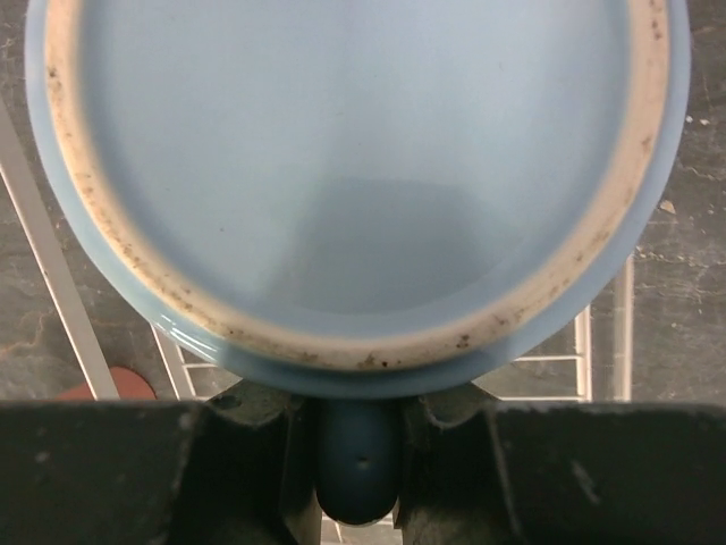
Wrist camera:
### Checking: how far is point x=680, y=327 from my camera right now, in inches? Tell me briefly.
Approximately 10.5 in.

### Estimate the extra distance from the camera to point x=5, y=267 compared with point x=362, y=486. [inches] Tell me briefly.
Roughly 11.3 in farther from the camera.

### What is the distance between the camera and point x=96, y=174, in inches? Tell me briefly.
Roughly 2.8 in.

